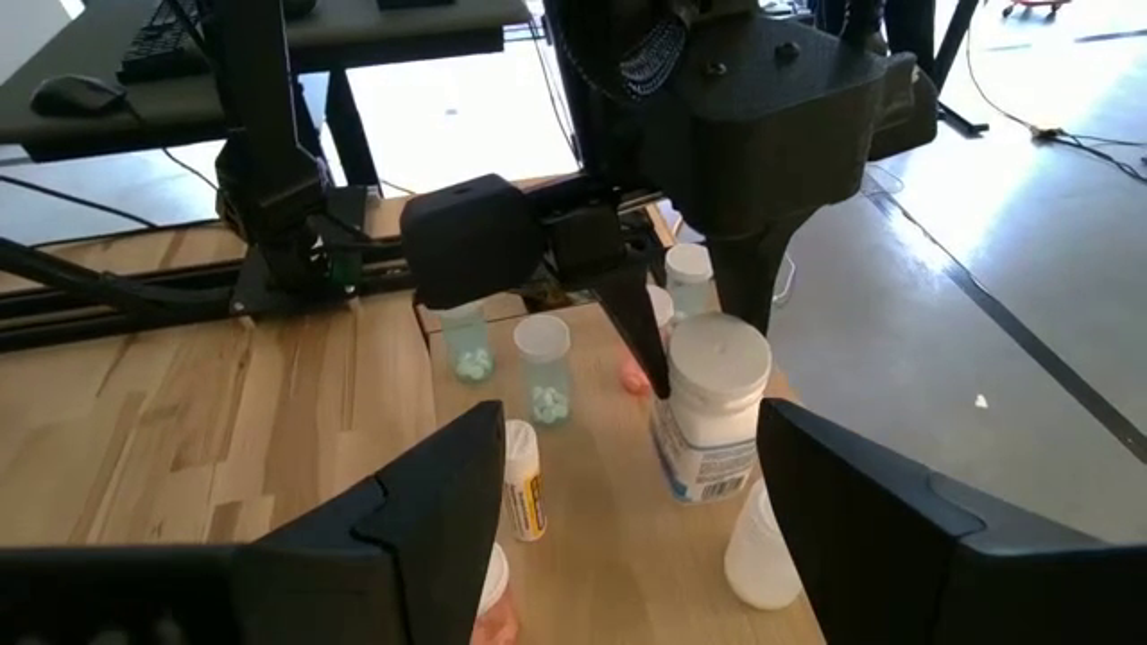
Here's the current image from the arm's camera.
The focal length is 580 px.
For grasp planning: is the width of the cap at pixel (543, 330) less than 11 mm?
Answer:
no
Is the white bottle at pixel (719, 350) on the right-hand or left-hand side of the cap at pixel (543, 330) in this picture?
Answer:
right
